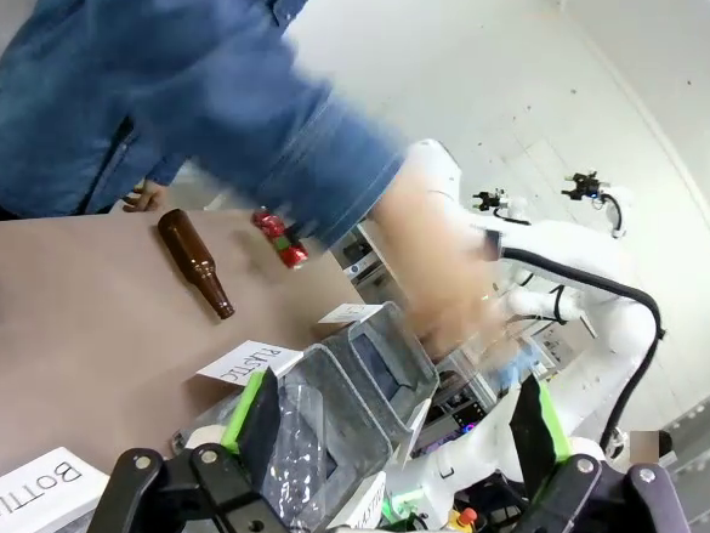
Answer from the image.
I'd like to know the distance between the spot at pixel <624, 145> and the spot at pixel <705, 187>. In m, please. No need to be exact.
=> 0.8 meters
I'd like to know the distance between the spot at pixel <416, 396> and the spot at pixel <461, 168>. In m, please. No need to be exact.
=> 2.8 meters
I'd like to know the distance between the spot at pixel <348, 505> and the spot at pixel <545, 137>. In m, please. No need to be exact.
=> 3.2 meters
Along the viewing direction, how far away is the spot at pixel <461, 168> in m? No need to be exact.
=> 3.4 meters
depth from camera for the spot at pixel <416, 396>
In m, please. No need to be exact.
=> 1.0 meters
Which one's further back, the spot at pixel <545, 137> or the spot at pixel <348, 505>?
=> the spot at pixel <545, 137>
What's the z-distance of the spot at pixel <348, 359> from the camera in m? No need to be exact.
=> 0.7 meters
